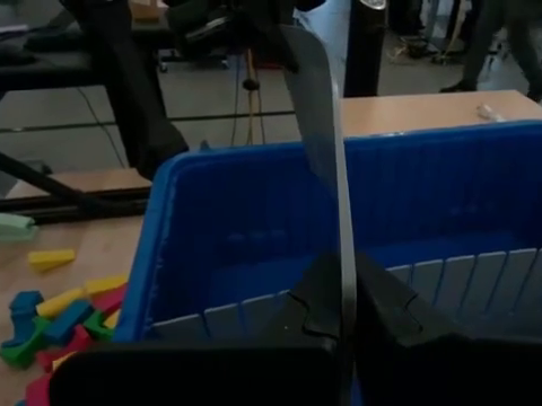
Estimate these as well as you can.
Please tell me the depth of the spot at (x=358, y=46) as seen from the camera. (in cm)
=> 132.6 cm
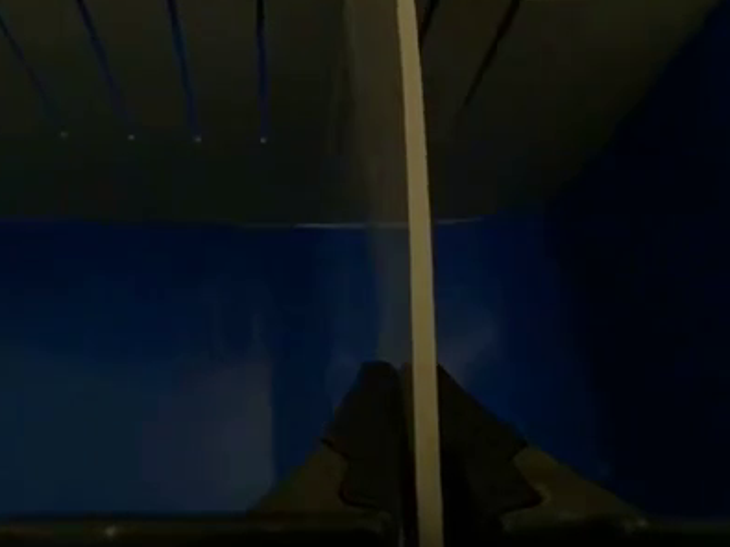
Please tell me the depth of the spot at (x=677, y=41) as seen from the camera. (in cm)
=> 18.6 cm
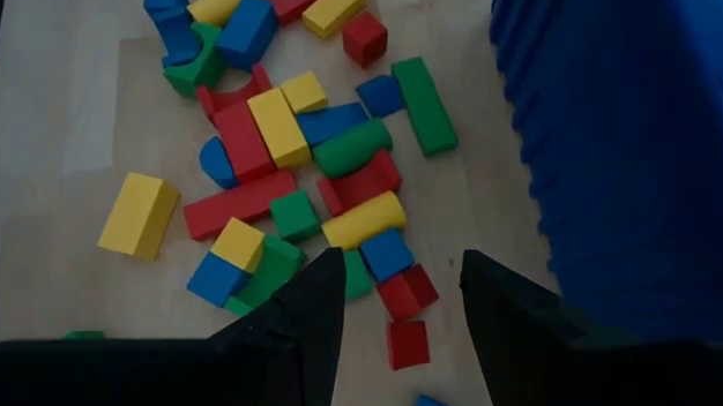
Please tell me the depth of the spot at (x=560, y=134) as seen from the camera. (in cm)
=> 24.6 cm
